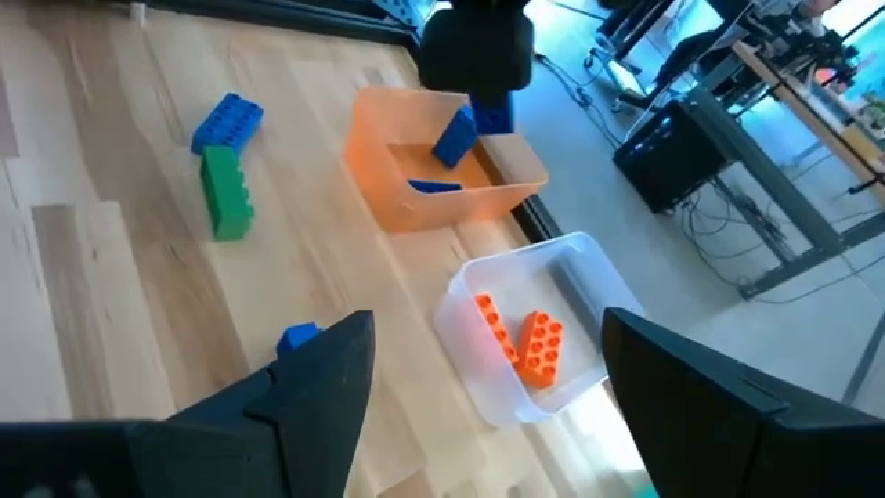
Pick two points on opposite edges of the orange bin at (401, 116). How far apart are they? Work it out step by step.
Physical span ≈ 20.1 cm
Opposite edges: (346, 159), (538, 159)
Apparent span = 538 - 346 = 192 px
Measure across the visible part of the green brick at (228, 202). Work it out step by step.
Physical span ≈ 7.0 cm
Opposite edges: (215, 147), (237, 238)
Apparent span = √((237 - 215)² + (238 - 147)²) = 94 px
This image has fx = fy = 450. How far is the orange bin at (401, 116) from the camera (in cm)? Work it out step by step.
Distance from the camera = focal length · physical span / apparent span = 450 · 20.1 / 192 = 47.1 cm
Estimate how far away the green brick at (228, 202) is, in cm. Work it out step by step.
Distance from the camera = focal length · physical span / apparent span = 450 · 7.0 / 94 = 33.5 cm
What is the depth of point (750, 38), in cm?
300.6
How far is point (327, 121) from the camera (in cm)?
44.9
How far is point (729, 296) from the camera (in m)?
2.624
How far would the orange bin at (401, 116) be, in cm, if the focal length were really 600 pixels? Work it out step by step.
Distance from the camera = focal length · physical span / apparent span = 600 · 20.1 / 192 = 62.8 cm
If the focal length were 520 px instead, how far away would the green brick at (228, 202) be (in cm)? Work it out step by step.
Distance from the camera = focal length · physical span / apparent span = 520 · 7.0 / 94 = 38.7 cm
